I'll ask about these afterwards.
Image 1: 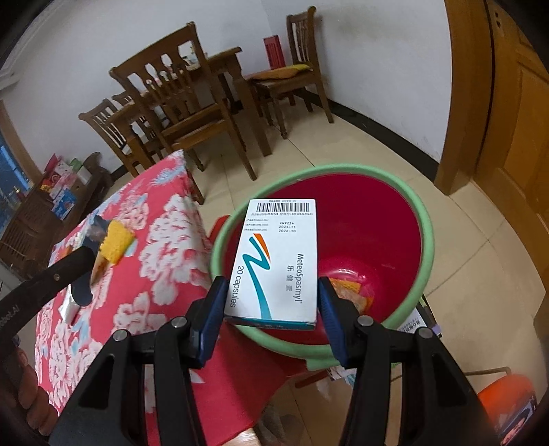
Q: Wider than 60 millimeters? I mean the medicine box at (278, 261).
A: nope
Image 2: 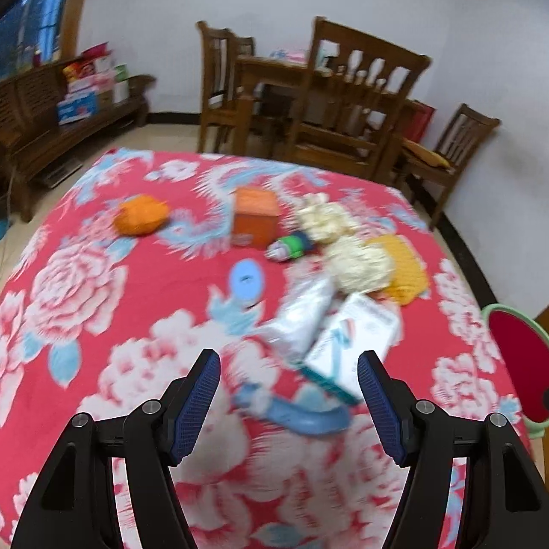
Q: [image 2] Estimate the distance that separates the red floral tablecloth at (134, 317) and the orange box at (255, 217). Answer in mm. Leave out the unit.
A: 137
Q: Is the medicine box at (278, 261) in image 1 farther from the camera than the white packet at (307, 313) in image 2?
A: nope
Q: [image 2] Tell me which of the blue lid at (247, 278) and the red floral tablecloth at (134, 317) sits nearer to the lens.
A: red floral tablecloth
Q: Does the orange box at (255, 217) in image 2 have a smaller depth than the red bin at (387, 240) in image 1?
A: yep
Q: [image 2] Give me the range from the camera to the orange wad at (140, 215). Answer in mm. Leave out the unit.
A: 229
